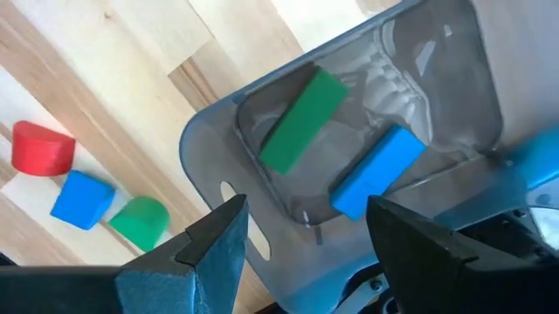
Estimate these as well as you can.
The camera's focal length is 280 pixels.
The green bar seen at x=300, y=121 less wide than 0.01 m? Nope
How far away does the green bar seen at x=300, y=121 sit from the point where this was shot? [metres] Just the number. 0.19
The blue bar seen at x=376, y=173 width? [metres] Just the number. 0.03
How far away from the viewer does the blue bar seen at x=376, y=173 sit? [metres] Just the number. 0.20
Before I go further, how long is the green bar seen at x=300, y=121? [metres] Just the number. 0.08
Give an estimate of the overall length of the blue bar seen at x=376, y=173. [metres] Just the number. 0.08
